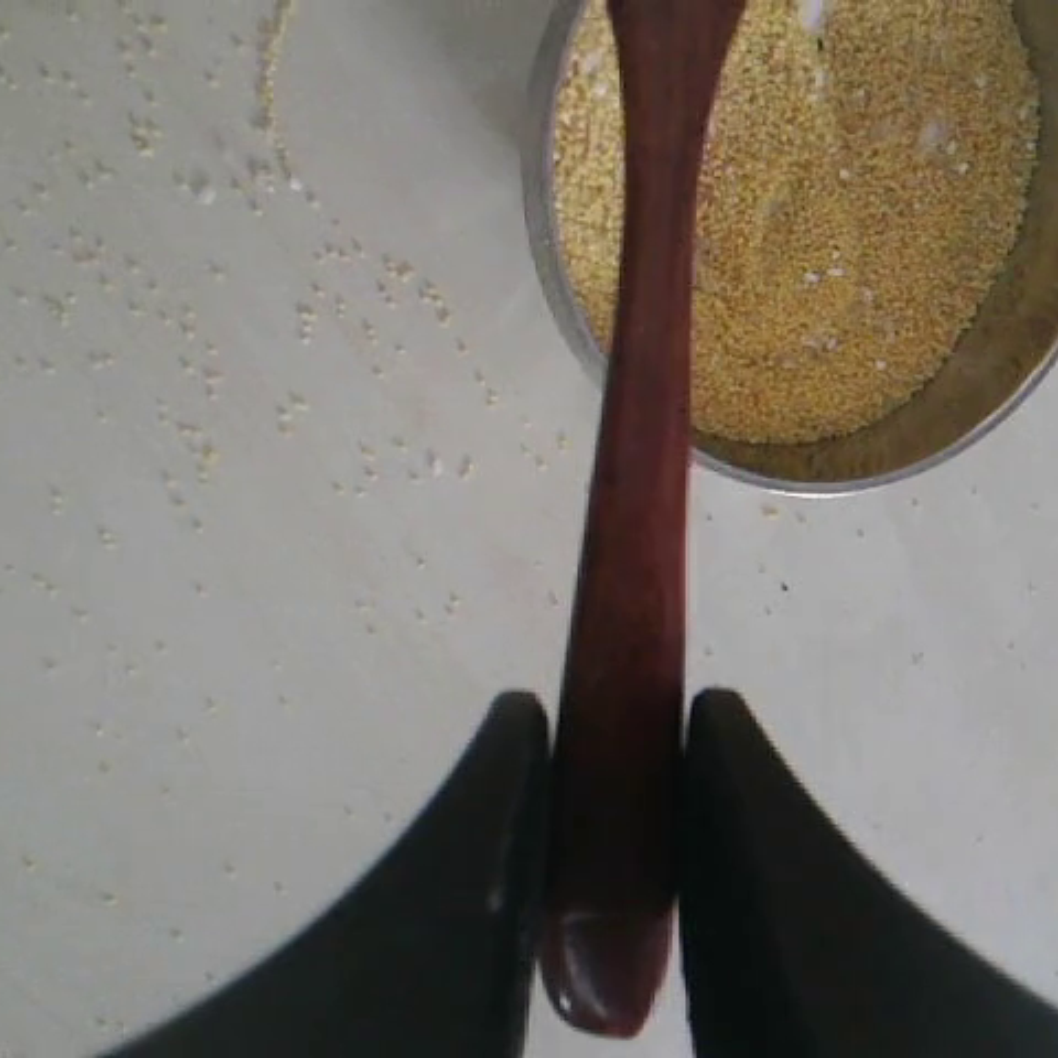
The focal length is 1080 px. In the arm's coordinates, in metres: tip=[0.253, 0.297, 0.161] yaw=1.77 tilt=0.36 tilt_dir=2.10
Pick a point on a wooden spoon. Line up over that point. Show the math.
Wooden spoon: pixel (631, 552)
Spot straight below the gripper: (616, 770)
Error right in the picture ≈ -0.001 m
Error up in the picture ≈ 0.027 m
Picture right, in the arm's axes = (cos(yaw), sin(yaw)) = (cos(1.77), sin(1.77)) = (-0.198, 0.980)
Picture up, in the arm's axes = (-sin(yaw), cos(yaw)) = (-0.980, -0.198)
Move = error right * picture right + error up * picture up = -0.001 * (-0.198, 0.980) + 0.027 * (-0.980, -0.198) = (-0.026, -0.006) m
Target = tip + move = (0.253, 0.297) + (-0.026, -0.006) = (0.227, 0.291) m
Distance to move = sqrt((-0.026)^2 + (-0.006)^2) = 0.027 m
Lined up before the move (within 0.02 m)? 0.027 >= 0.02, so no
